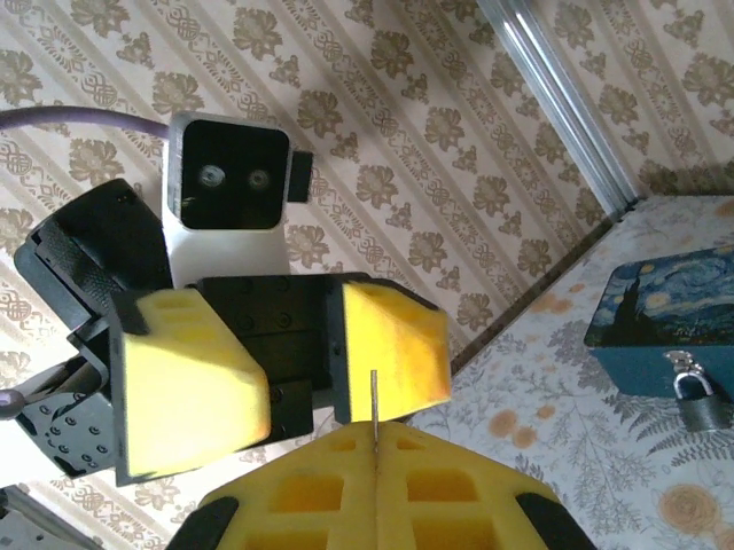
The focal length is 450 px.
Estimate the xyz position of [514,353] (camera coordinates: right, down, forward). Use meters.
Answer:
(0.205, 0.112, 0.635)

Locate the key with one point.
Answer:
(374, 397)

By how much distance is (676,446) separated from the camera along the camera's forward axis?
0.389 metres

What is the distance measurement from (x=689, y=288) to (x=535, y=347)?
23.2 centimetres

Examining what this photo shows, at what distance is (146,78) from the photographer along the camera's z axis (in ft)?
1.961

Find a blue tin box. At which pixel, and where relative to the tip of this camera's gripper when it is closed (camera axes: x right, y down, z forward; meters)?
(660, 305), offset (0.275, -0.006, 0.329)

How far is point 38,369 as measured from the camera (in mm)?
618

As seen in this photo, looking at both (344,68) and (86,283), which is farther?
(344,68)

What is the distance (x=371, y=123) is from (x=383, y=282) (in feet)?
1.752

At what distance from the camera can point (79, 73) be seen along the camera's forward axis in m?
0.579

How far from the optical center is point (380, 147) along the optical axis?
686 mm

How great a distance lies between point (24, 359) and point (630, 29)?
0.918 metres

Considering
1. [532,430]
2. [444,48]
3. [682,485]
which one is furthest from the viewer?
[444,48]

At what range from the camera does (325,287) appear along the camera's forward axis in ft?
0.643

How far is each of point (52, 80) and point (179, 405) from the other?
2.169 feet

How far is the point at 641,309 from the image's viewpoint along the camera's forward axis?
43.4cm

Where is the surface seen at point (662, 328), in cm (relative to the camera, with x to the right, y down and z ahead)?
(26.4, 4.8, 40.1)

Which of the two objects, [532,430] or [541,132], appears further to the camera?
[541,132]

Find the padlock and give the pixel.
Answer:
(692,384)

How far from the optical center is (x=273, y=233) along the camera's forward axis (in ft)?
0.618
